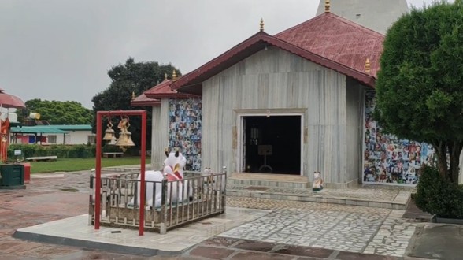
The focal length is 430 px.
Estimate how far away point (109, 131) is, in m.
7.723
